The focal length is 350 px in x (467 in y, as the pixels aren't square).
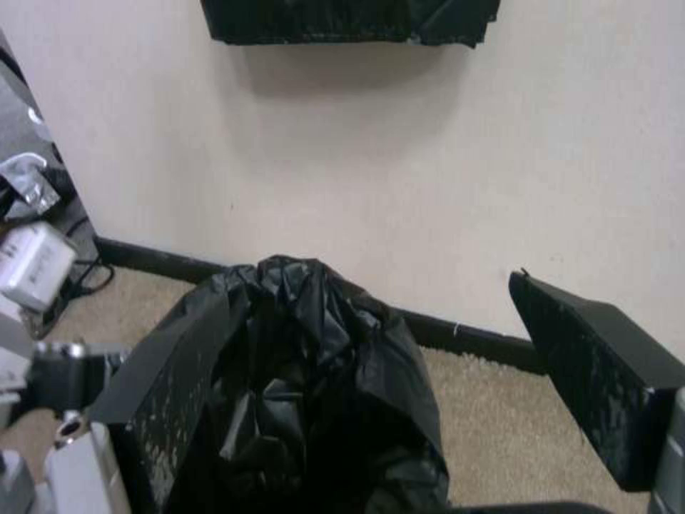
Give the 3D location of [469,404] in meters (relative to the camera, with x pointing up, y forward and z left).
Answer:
(-0.180, 0.568, -0.206)

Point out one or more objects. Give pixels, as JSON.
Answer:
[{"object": "trash bag", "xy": [307, 342]}]

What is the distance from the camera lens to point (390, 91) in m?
0.45

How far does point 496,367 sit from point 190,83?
0.60 metres

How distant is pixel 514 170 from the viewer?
46.6cm

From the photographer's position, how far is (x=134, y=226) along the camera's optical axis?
0.73 meters

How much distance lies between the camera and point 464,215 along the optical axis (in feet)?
1.71

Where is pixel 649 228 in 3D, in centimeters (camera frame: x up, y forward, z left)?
(2.8, 45.9, -40.4)

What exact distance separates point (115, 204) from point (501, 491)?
2.617 feet

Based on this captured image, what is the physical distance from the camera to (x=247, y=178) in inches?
23.07

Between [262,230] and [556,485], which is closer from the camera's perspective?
[556,485]

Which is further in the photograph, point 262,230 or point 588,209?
point 262,230

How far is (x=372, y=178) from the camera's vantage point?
52.7cm

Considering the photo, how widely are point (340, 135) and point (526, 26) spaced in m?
0.25

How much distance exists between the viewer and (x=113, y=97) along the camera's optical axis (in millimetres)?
569

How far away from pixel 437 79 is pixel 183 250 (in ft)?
1.84

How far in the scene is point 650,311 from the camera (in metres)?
0.52
